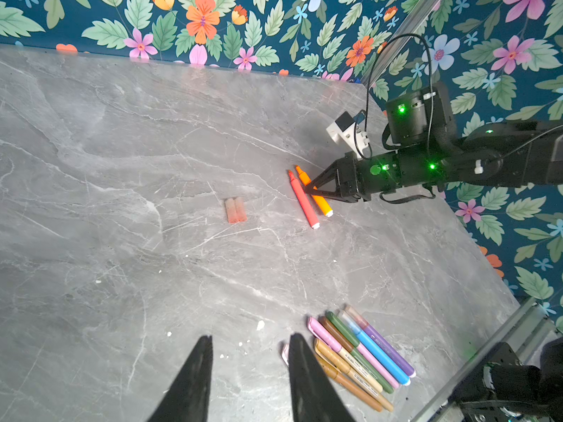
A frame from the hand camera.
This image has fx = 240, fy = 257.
**Check which of pixel <450, 53> and pixel <14, 17> is farther from the camera.**
Pixel <450, 53>.

**How far apart, point to point, are pixel <88, 308> and pixel <38, 137>?**
0.248m.

**Assess if pixel <88, 308> is at a larger distance from the camera than pixel <273, 40>.**
No.

**Is pixel <533, 253> or pixel <403, 369> the nearer one?**
Pixel <403, 369>.

